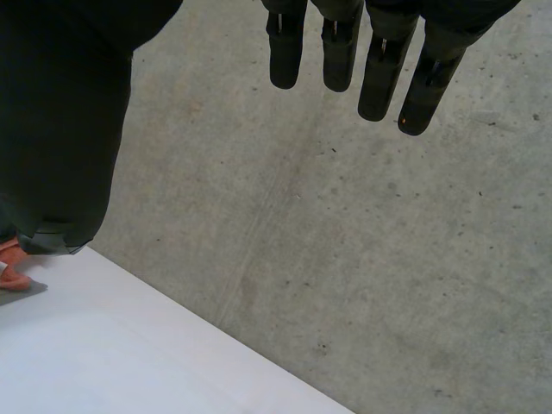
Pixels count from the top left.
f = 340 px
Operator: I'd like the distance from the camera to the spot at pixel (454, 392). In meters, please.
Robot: Maybe 0.565 m.
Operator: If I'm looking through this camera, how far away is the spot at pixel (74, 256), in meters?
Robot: That's 0.742 m.
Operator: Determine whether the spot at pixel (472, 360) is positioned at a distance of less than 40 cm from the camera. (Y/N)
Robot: N
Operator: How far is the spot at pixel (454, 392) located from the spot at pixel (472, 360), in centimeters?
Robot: About 6.0 cm, straight-line.
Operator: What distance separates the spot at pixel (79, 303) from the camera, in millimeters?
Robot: I'd estimate 569 mm.
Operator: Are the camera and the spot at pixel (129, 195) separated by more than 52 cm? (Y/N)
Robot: Y
